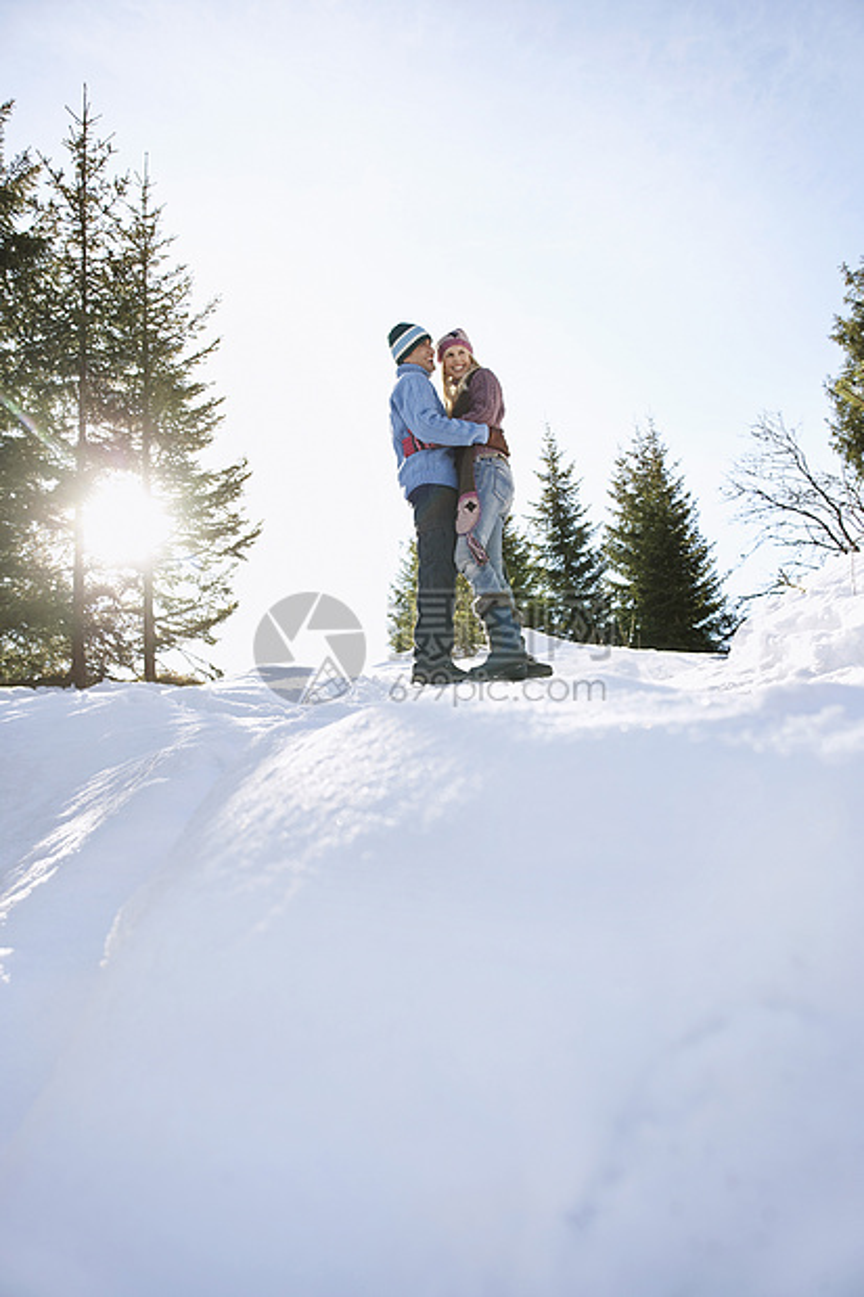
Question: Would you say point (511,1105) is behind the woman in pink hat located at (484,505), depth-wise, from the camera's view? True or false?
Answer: false

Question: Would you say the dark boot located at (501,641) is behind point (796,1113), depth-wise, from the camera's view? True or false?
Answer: true

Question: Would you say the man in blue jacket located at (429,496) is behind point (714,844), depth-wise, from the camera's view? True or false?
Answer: true

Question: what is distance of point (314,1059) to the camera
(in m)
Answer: It's roughly 1.601 meters from the lens.

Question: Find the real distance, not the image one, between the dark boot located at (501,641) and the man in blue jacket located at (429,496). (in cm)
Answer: Just about 80.2 centimeters.

